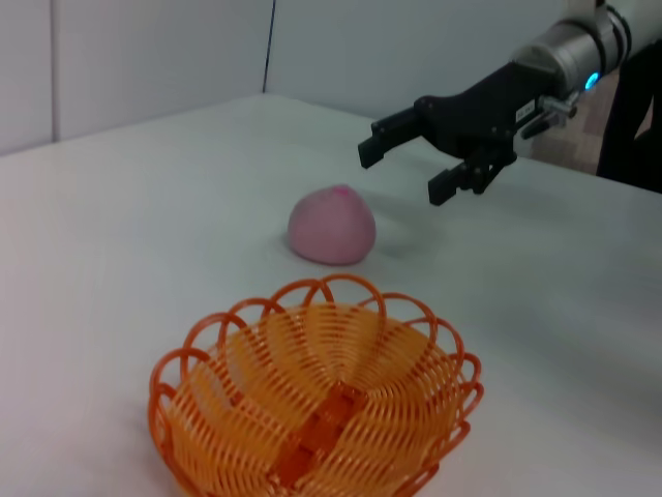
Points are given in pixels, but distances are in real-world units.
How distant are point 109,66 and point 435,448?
1.563 feet

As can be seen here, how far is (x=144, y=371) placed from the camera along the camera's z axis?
1.012ft

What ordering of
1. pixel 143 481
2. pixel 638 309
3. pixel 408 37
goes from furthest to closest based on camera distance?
pixel 408 37 → pixel 638 309 → pixel 143 481

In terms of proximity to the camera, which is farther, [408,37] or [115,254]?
[408,37]

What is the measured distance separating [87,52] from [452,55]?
41.6 centimetres

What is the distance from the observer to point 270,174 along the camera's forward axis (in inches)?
22.83

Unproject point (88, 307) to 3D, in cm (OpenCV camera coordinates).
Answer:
(-12.9, 3.0, 34.8)

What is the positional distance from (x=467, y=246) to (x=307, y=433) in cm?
26.9

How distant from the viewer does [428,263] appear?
46.4 centimetres

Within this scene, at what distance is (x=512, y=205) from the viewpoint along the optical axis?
0.61 meters

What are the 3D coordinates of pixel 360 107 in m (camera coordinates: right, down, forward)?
(0.047, -0.186, 0.814)

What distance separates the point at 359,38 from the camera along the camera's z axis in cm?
78.1

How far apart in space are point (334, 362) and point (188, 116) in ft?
1.54

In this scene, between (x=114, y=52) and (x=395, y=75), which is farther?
(x=395, y=75)

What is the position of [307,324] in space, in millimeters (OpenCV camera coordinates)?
(-8, 36, 307)

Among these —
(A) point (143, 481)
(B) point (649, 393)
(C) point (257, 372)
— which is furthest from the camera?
(B) point (649, 393)

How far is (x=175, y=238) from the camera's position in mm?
437

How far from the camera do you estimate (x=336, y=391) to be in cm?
30.0

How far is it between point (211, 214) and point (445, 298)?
18.7cm

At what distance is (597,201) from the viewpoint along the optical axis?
65.9 centimetres

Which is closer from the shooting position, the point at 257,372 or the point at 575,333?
the point at 257,372

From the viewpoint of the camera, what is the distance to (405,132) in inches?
16.88

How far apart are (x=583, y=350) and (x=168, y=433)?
26.6cm
